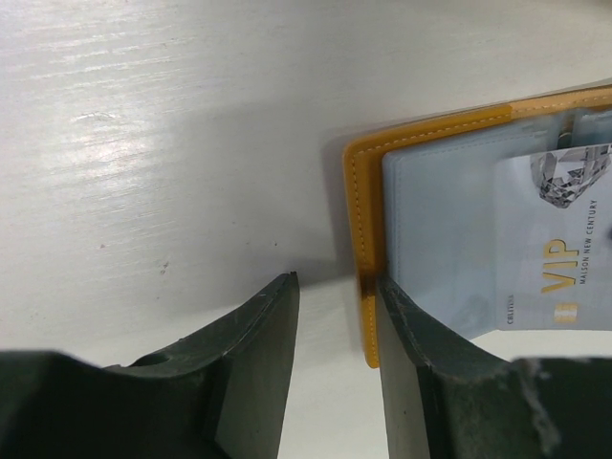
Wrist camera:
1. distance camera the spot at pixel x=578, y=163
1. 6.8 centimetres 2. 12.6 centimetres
2.
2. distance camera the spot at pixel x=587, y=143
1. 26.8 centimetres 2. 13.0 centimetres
2.
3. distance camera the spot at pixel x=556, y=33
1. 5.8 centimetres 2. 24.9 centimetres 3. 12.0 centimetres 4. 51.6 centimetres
3.
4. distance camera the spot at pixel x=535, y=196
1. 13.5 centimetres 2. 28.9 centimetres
1.
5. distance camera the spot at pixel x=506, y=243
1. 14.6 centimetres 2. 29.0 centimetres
1.
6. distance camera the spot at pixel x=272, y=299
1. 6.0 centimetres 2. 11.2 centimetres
2.
